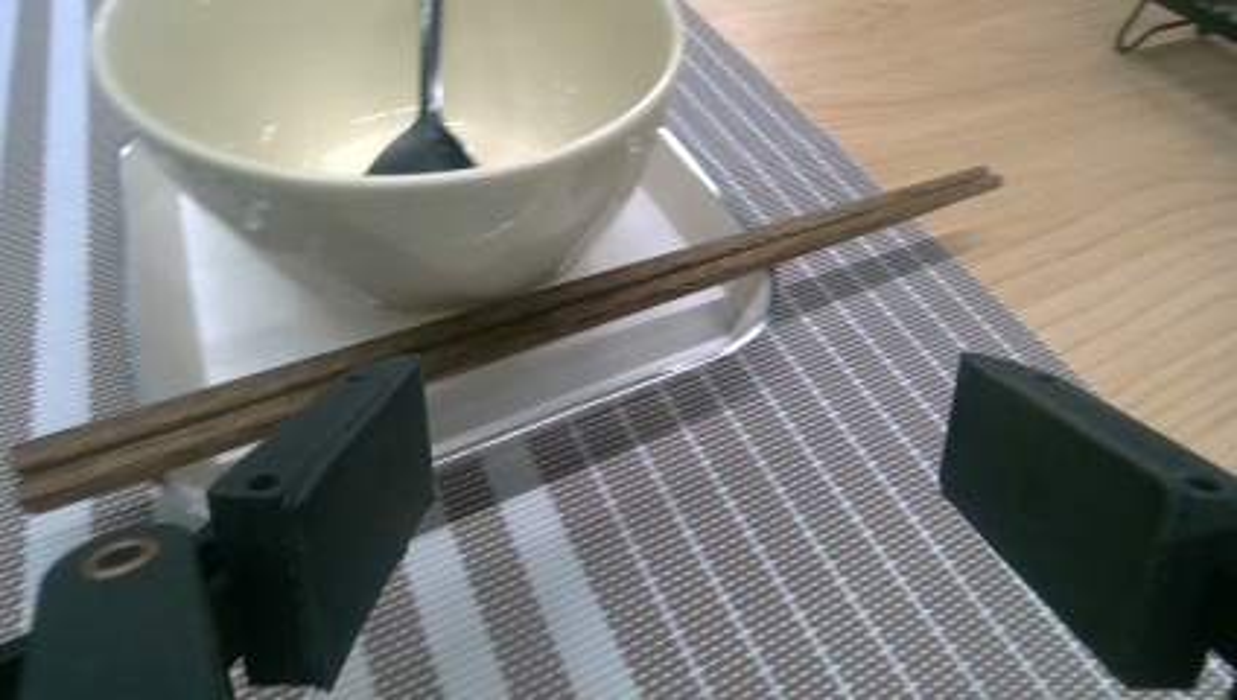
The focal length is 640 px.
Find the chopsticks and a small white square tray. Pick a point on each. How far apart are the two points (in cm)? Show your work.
Chopsticks: at (584, 298), depth ≈ 15.4 cm
Small white square tray: at (678, 313), depth ≈ 18.0 cm
Gap across the image ≈ 2.5 cm
Depth gap = 18.0 − 15.4 = 2.6 cm
Distance = √(gap across the image² + depth gap²) = √(2.5² + 2.6²) = 3.6 cm
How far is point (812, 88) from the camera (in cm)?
26.4
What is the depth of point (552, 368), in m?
0.166
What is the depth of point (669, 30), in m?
0.146
